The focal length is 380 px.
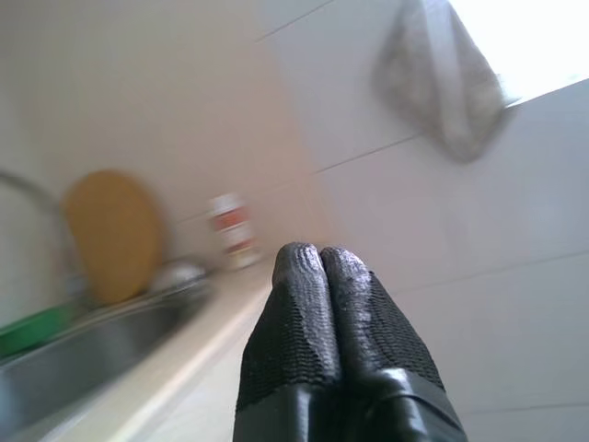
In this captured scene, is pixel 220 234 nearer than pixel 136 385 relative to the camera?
No

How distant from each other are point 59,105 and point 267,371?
3.155 ft

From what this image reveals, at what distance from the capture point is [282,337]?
0.062 metres

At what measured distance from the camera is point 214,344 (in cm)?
34.3

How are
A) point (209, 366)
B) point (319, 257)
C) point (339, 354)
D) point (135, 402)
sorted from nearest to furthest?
point (339, 354) → point (319, 257) → point (135, 402) → point (209, 366)

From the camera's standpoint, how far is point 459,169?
0.541 metres

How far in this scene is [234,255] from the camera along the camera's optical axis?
0.658 m

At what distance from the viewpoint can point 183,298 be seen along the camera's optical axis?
0.602 m

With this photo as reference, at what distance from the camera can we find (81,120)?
32.02 inches

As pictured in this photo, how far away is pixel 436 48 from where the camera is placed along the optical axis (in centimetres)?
50.4

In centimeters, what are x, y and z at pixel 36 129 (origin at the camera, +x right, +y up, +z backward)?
(-58.7, 20.5, -83.7)

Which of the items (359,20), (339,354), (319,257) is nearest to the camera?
(339,354)

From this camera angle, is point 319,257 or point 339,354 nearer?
point 339,354

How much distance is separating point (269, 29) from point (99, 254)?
22.18 inches

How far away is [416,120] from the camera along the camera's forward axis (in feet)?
1.783

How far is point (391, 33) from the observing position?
0.539 m

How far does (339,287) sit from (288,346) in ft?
0.053

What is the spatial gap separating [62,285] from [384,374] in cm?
92.4

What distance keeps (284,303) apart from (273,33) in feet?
2.122

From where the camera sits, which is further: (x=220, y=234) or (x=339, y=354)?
(x=220, y=234)

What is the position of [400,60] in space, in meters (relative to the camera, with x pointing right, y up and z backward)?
(0.144, 0.224, -0.521)

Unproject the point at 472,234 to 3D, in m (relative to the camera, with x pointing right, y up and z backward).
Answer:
(0.260, -0.020, -0.555)
